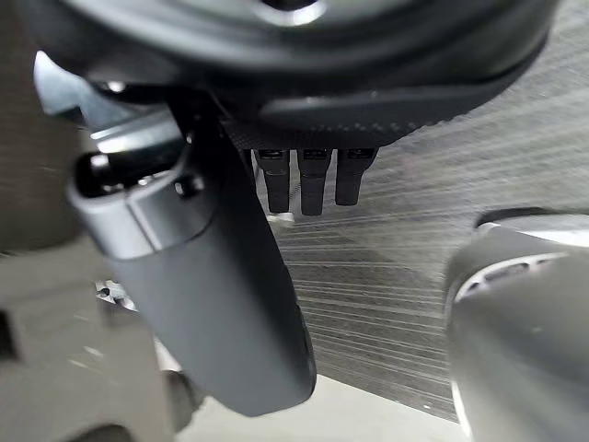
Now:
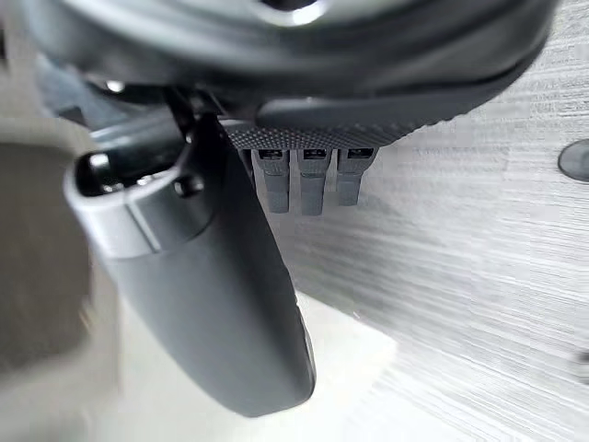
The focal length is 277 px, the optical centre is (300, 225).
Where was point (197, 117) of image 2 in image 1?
on the gripper
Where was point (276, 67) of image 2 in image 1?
on the gripper
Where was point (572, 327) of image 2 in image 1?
out of view
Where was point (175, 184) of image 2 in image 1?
on the gripper
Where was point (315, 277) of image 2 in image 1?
[360, 367]
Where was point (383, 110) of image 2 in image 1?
on the gripper
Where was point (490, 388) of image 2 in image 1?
out of view
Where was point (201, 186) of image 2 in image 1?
on the gripper
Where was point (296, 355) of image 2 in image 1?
on the gripper
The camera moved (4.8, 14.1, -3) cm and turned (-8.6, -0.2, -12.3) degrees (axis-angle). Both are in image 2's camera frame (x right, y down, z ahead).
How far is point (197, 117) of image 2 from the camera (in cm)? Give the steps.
In image 1: it moves with the camera, so can't triangulate
Depth by eye ≈ 5.8 cm
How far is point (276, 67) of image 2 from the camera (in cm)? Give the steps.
In image 1: it moves with the camera, so can't triangulate
Depth by eye ≈ 5.0 cm
